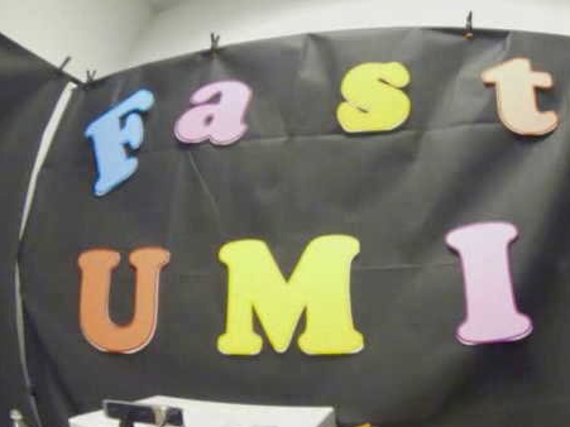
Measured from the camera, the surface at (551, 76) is 82.8 centimetres away.
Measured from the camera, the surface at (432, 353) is 70.0 centimetres away.
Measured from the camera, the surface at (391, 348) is 73.5 centimetres away.
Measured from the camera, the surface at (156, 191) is 105.8 centimetres away.
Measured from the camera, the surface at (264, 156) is 99.2 centimetres away.
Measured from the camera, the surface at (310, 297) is 83.7 centimetres away.
